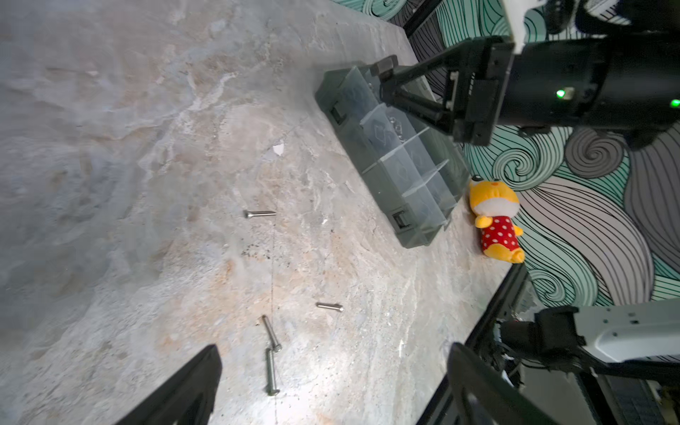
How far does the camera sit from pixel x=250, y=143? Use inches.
approx. 12.1 in
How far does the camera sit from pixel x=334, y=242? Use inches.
approx. 13.2 in
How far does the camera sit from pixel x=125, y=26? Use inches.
approx. 10.3 in
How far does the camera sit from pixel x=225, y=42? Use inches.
approx. 13.0 in
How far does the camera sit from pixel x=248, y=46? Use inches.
approx. 13.9 in
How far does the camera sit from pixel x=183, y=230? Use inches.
approx. 9.3 in
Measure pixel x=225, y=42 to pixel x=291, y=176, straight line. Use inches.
approx. 7.8 in
